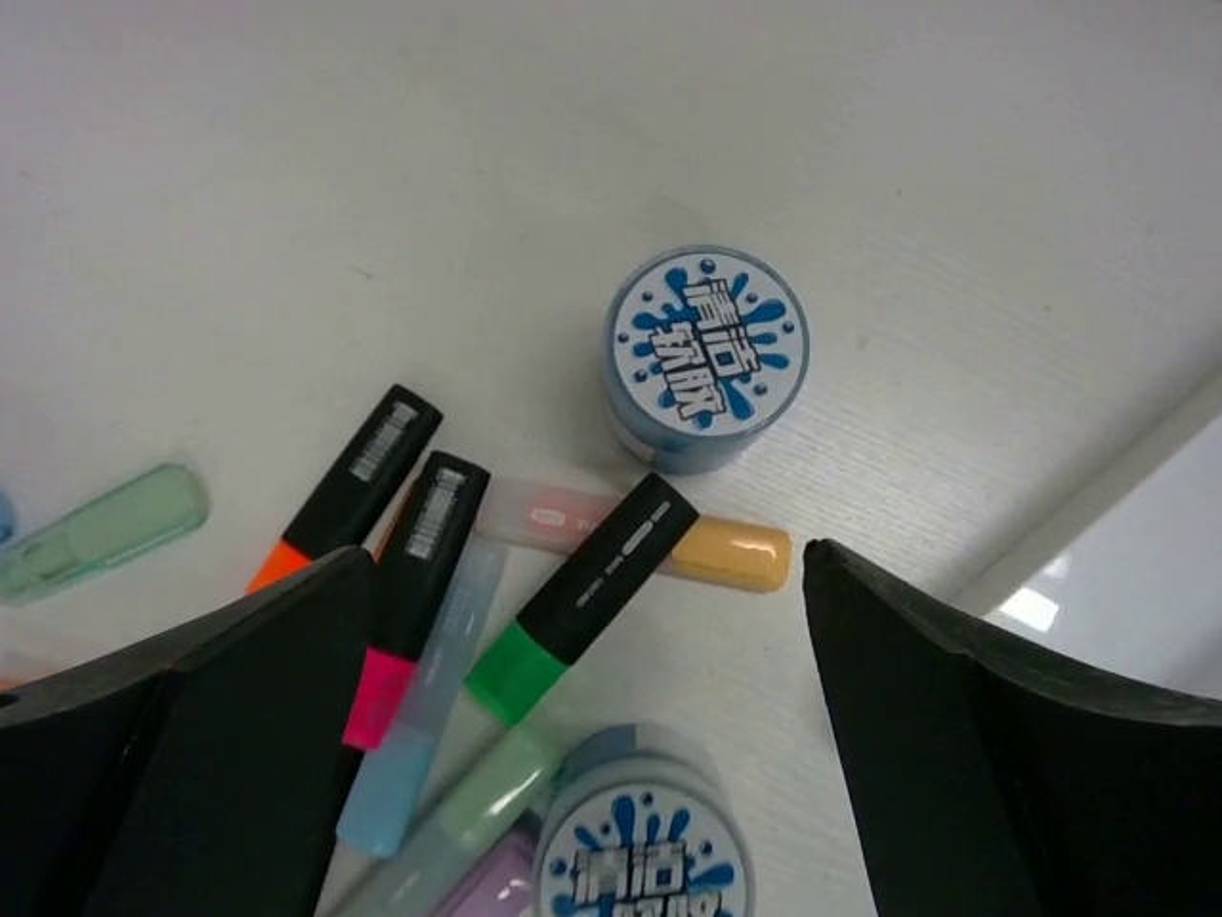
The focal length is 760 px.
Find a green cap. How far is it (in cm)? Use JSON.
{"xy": [516, 669], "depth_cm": 26.7}
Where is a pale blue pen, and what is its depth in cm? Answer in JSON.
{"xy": [384, 797], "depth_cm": 26.2}
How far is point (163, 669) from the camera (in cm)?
8.5
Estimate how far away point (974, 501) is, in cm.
29.2
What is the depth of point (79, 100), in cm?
31.6
